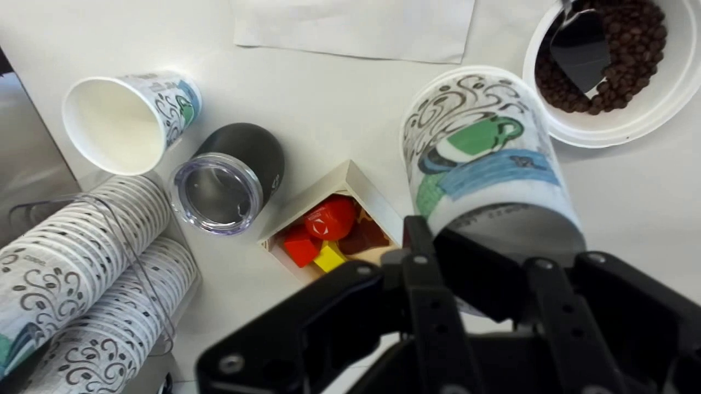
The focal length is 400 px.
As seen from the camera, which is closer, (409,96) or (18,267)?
(18,267)

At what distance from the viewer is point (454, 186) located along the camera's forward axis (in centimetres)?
15.4

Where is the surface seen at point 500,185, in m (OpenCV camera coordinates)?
(0.053, -0.005, 0.144)

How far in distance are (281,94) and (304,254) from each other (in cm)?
19.1

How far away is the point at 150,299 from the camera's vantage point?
0.463 meters

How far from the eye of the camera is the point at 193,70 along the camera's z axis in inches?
16.93

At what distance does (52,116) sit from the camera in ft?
1.543

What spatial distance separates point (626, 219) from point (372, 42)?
36.3 centimetres

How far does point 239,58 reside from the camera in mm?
419

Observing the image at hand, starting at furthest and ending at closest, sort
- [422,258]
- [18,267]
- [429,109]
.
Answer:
[18,267] → [429,109] → [422,258]

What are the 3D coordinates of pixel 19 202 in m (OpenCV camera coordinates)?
(-0.367, 0.004, 0.444)

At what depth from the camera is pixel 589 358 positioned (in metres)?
0.077

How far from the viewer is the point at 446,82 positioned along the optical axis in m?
0.212

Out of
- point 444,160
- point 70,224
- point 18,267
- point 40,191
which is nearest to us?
point 444,160

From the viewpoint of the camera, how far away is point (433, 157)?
0.571ft

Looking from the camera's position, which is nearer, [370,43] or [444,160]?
[444,160]

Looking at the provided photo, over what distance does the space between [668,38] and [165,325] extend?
0.596 meters

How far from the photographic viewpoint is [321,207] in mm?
452

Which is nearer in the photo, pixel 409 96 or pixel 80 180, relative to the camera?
pixel 409 96

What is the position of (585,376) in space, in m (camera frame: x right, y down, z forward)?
(0.042, 0.032, 0.073)

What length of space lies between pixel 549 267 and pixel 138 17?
1.480 feet

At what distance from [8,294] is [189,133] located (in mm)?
229

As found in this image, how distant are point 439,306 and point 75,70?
1.647 feet
